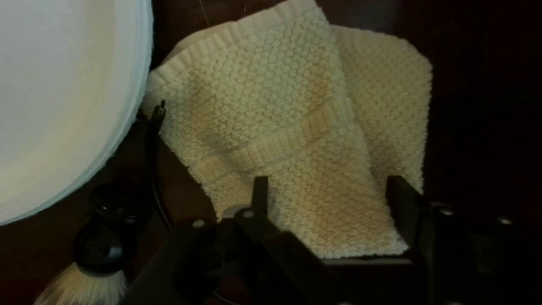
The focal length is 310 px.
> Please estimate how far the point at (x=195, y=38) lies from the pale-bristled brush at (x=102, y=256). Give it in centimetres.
14.6 cm
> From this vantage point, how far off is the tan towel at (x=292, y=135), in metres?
0.169 m
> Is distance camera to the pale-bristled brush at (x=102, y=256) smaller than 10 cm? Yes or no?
no
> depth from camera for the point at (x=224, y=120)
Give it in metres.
0.170 m
